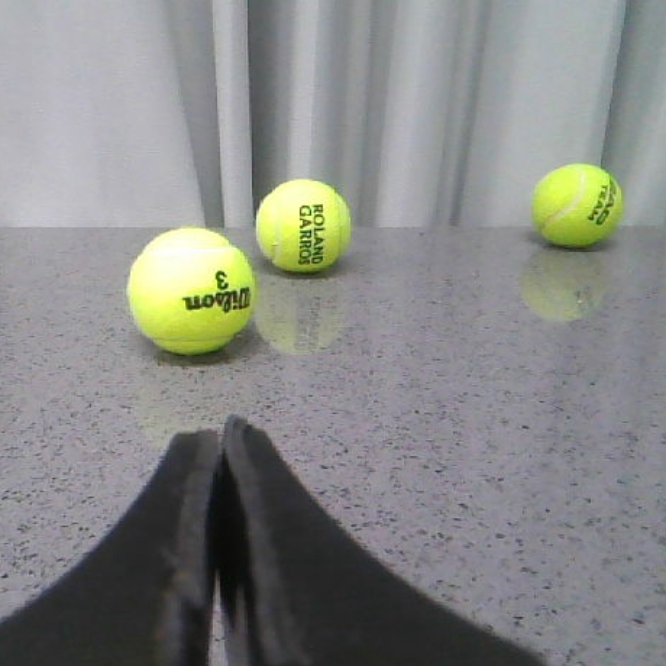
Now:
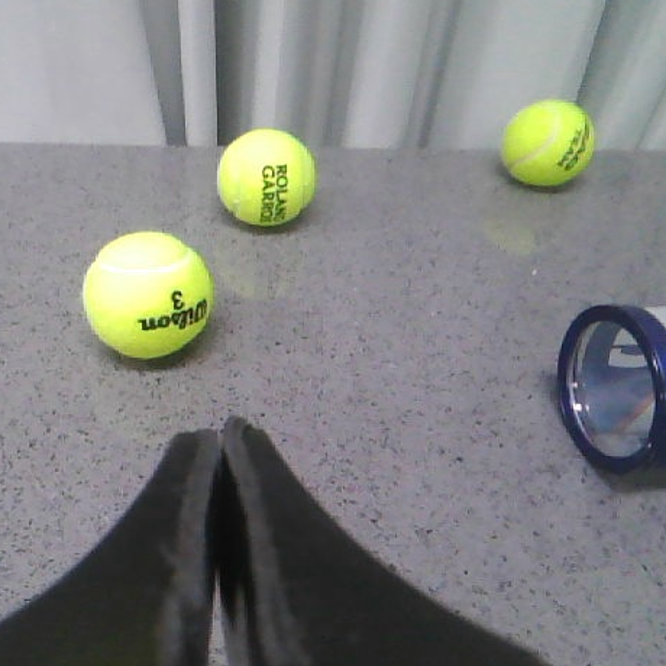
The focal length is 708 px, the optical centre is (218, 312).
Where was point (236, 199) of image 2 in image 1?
[275, 240]
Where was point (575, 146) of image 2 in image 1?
[604, 200]
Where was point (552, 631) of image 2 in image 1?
[654, 558]
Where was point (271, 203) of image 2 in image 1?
[309, 241]
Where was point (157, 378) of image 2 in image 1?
[200, 371]
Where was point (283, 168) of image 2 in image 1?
[319, 207]
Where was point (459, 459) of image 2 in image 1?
[524, 427]
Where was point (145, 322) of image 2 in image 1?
[190, 300]
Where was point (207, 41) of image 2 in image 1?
[245, 128]
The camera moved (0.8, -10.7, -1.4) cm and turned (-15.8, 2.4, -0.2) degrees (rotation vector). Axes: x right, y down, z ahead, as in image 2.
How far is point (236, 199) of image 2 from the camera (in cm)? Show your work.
In image 1: (275, 240)
Lens distortion: small
Corrected for the turn = (275, 240) rotated by (15.8, -2.4, 0.2) degrees = (249, 32)
Disparity in y = 32 - 199 = -167 px
Pixels from centre = 32 - 312 = -280 px
Depth = (focal length * move down - pixels from centre * move ahead) / disparity = (708 * (-10.7) - (-280) * (-1.4)) / (-167) = (-7575.6 - 392) / (-167) = -7967.6 / (-167) = 47.7 cm
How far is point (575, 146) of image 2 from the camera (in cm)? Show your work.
In image 1: (604, 200)
Lens distortion: small
Corrected for the turn = (604, 200) rotated by (15.8, -2.4, 0.2) degrees = (598, -8)
Disparity in y = -8 - 146 = -154 px
Pixels from centre = -8 - 312 = -320 px
Depth = (focal length * move down - pixels from centre * move ahead) / disparity = (708 * (-10.7) - (-320) * (-1.4)) / (-154) = (-7575.6 - 448) / (-154) = -8023.6 / (-154) = 52.1 cm
